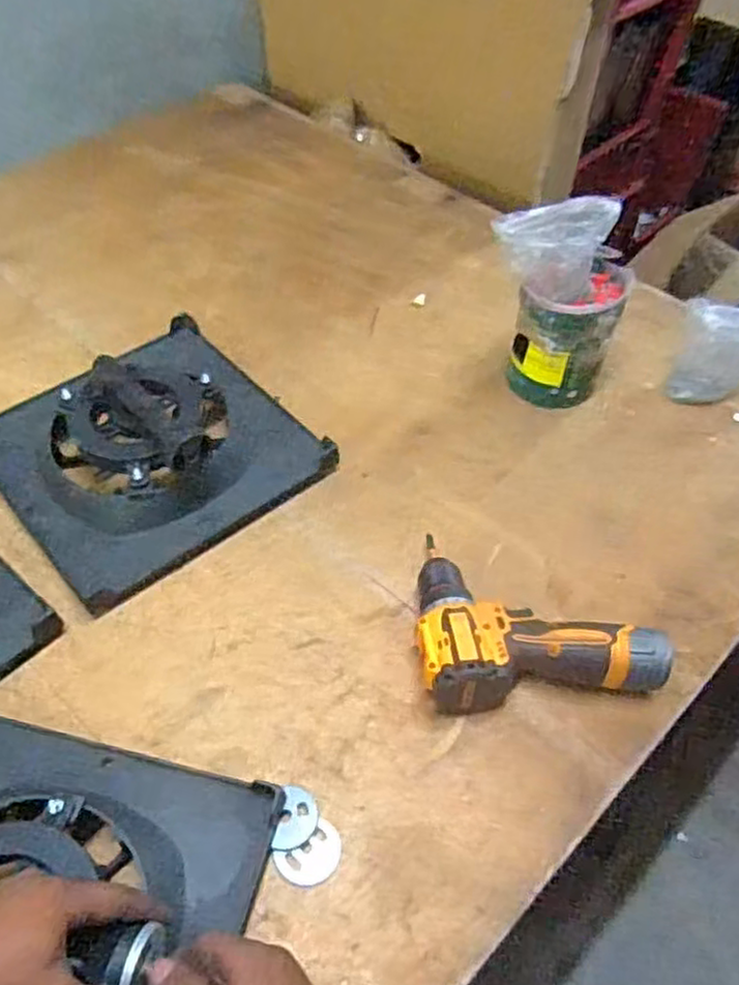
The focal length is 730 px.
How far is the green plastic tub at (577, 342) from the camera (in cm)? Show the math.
Endpoints: (600, 258), (542, 408)
Physical size ≈ 17.6 cm
Apparent size = √((600 - 542)² + (408 - 258)²) = 161 px
Depth = focal length · physical size / apparent size = 730 · 17.6 / 161 = 79.8 cm
